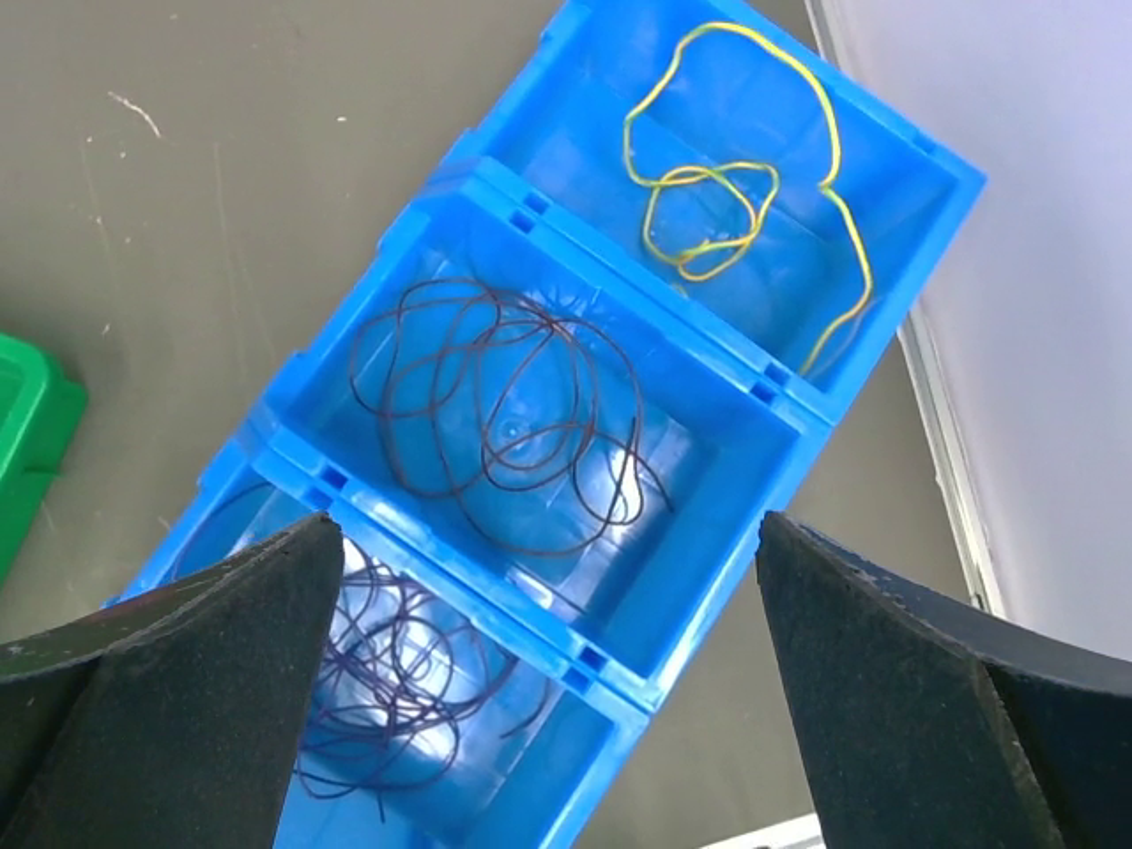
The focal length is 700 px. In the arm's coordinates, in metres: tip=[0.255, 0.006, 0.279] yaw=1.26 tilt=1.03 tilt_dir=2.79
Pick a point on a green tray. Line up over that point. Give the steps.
Green tray: pixel (41, 402)
Spot straight below the gripper: (521, 531)
Error right in the picture ≈ -0.239 m
Error up in the picture ≈ 0.060 m
Picture right, in the arm's axes = (cos(yaw), sin(yaw)) = (cos(1.26), sin(1.26)) = (0.306, 0.952)
Picture up, in the arm's axes = (-sin(yaw), cos(yaw)) = (-0.952, 0.306)
Move = error right · picture right + error up · picture up = -0.239 · (0.306, 0.952) + 0.060 · (-0.952, 0.306) = (-0.130, -0.209) m
Target = tip + move = (0.255, 0.006) + (-0.130, -0.209) = (0.125, -0.203) m
Distance to move = √((-0.130)² + (-0.209)²) = 0.246 m
Lined up already (within 0.02 m)? 0.246 ≥ 0.02, so no
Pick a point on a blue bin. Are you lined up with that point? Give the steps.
Blue bin: pixel (733, 105)
Spot straight below the gripper: (521, 531)
Error right in the picture ≈ 0.113 m
Error up in the picture ≈ 0.236 m
Picture right, in the arm's axes = (cos(yaw), sin(yaw)) = (cos(1.26), sin(1.26)) = (0.306, 0.952)
Picture up, in the arm's axes = (-sin(yaw), cos(yaw)) = (-0.952, 0.306)
Move = error right · picture right + error up · picture up = 0.113 · (0.306, 0.952) + 0.236 · (-0.952, 0.306) = (-0.190, 0.180) m
Target = tip + move = (0.255, 0.006) + (-0.190, 0.180) = (0.065, 0.186) m
Distance to move = √((-0.190)² + 0.180²) = 0.262 m
Lined up (within 0.02 m)? 0.262 ≥ 0.02, so no
